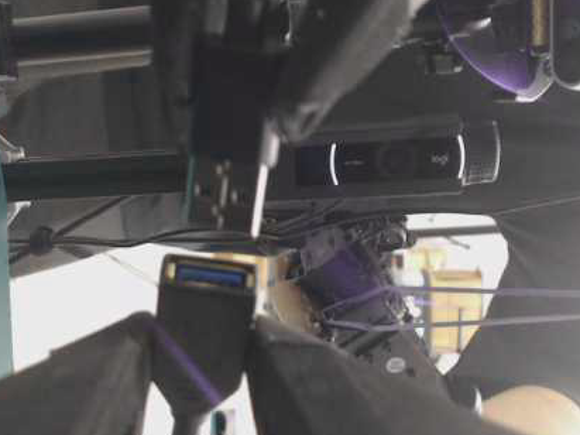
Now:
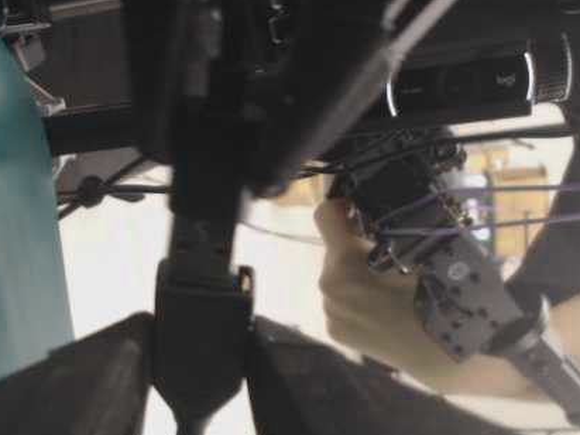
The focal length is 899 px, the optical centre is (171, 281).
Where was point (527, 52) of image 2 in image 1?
[459, 135]
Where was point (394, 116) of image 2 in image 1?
[337, 185]
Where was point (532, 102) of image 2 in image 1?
[463, 181]
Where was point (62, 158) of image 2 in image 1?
[17, 205]
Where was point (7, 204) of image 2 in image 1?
out of view
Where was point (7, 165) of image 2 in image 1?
out of view
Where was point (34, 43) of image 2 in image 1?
out of view
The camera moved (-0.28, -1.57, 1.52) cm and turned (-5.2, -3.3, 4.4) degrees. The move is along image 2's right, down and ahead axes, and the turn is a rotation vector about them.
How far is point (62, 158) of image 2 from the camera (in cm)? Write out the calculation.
In image 1: (17, 205)
Lens distortion: small
Without the rotation = (17, 205) rotated by (5.2, 3.3, -4.4) degrees = (60, 133)
Disparity in y = 133 − 158 = -25 px
Pixels from centre = 133 − 281 = -148 px
Depth = (focal length × move down − pixels from centre × move ahead) / disparity = (899 × (-1.57) − (-148) × 1.52) / (-25) = (-1411.43 − (-224.96)) / (-25) = -1186.47 / (-25) = 47.5 cm
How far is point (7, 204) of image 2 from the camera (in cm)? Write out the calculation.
In image 1: out of view, so can't triangulate
Depth ≈ 45.0 cm
